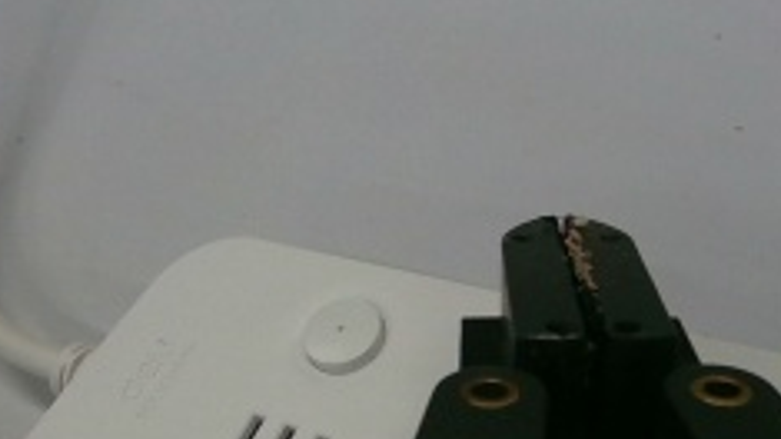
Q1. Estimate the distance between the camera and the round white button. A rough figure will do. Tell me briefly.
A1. 0.13 meters from the camera.

